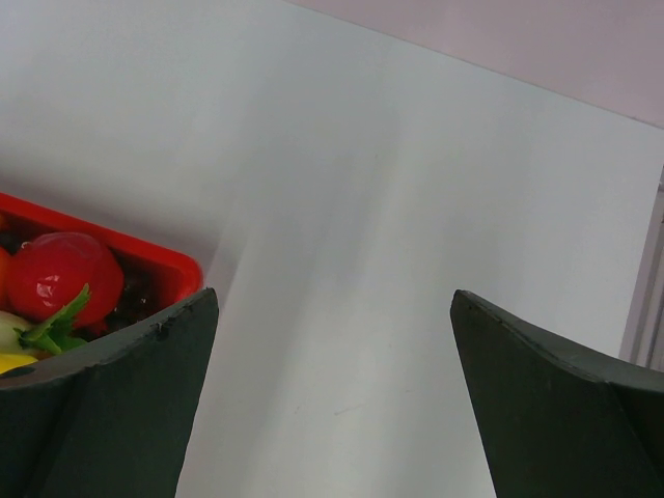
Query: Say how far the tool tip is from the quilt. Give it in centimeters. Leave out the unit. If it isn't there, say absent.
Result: absent
Query: Point to a red fruit. If it isn't there, say absent.
Result: <62, 274>
